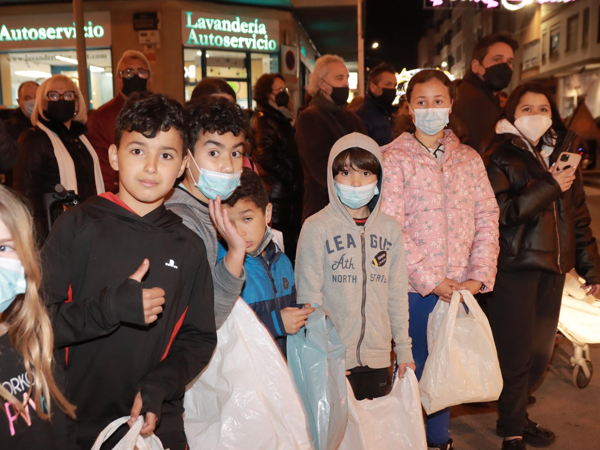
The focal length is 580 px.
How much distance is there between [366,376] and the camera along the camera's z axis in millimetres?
3073

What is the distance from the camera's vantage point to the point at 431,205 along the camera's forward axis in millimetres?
3346

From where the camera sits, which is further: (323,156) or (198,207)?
(323,156)

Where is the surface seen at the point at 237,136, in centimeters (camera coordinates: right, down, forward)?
(-28, -40, 261)

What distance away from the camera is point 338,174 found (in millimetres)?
3193

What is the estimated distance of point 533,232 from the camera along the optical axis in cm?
365

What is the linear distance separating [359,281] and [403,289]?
29cm

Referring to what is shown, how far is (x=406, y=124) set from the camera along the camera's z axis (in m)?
3.80

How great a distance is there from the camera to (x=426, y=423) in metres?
3.51

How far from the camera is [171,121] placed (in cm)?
218

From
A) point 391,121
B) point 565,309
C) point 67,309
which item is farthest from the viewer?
point 391,121

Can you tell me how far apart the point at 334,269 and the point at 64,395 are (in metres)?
1.53

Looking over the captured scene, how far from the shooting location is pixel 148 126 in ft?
7.00

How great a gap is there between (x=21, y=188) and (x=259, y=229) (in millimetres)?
2425

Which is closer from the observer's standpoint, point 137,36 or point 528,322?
point 528,322

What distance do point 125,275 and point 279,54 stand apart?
16.5 metres

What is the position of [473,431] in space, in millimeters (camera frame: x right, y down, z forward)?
(1166, 1386, 3915)

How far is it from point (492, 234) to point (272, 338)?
5.55ft

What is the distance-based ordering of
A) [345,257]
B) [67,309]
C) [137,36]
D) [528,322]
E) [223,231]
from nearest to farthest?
1. [67,309]
2. [223,231]
3. [345,257]
4. [528,322]
5. [137,36]

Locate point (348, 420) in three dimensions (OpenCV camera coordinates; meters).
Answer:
(0.23, 0.91, 2.72)

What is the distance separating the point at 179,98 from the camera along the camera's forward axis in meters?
14.9

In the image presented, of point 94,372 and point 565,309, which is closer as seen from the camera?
point 94,372

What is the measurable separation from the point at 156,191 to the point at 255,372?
0.84 m
